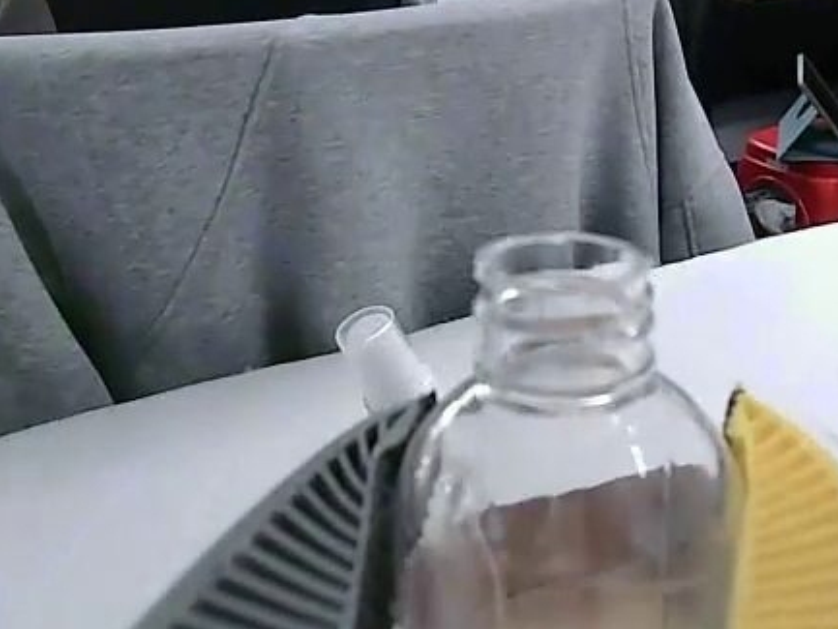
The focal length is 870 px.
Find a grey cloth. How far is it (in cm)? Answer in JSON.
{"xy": [157, 211], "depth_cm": 50.0}
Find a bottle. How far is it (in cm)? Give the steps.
Location: (569, 492)
Endpoints: (405, 464), (732, 464)
Apparent size = 732 - 405 = 327 px
Real size ~ 3.8 cm
Depth = focal length * real size / apparent size = 870 * 3.8 / 327 = 10.1 cm
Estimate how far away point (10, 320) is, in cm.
49.5
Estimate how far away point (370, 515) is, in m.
0.09
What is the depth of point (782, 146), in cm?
139.7
